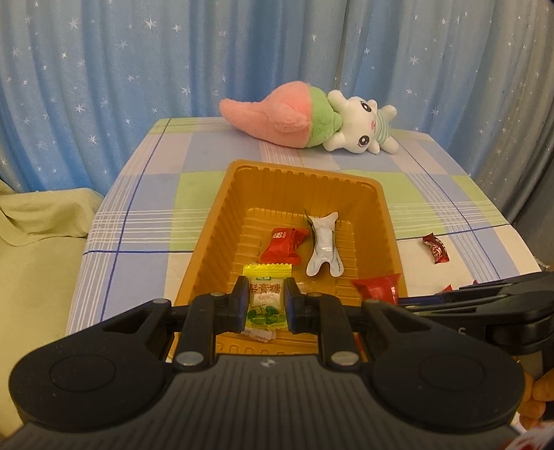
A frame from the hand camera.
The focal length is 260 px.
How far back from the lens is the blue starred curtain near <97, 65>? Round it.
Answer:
0.50 meters.
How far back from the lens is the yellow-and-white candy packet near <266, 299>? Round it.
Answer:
0.14 meters.
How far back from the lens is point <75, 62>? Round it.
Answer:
0.45 meters.
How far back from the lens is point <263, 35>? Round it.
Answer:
0.58 meters.
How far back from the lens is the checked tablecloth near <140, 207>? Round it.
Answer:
0.37 meters.
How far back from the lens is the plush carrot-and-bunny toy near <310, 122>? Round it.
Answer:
0.45 meters.
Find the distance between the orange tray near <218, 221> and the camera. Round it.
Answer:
0.28 meters.
